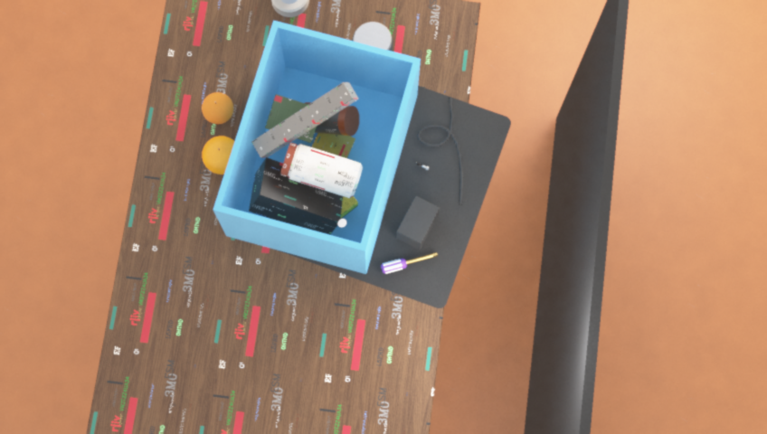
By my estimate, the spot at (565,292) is 275 cm from the camera.
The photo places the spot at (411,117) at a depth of 269 cm.
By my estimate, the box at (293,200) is 249 cm from the camera.
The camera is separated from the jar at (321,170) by 246 cm.
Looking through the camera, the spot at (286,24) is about 251 cm away.
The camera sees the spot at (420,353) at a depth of 257 cm.
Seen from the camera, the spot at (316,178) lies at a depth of 247 cm.
